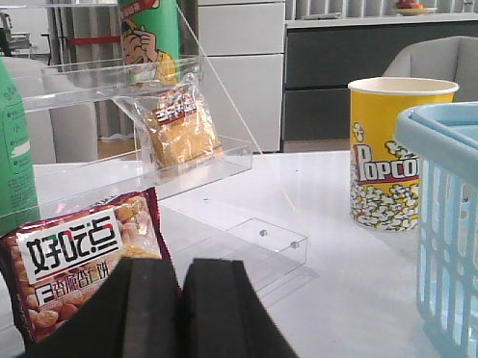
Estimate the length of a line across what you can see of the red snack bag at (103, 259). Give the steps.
Real size ≈ 13.4 cm
Edges: (9, 291), (162, 239)
Size in pixels = sqrt((162 - 9)^2 + (291 - 239)^2) = 162 px
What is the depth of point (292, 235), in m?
0.60
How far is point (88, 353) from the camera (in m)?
0.08
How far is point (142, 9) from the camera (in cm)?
50.7
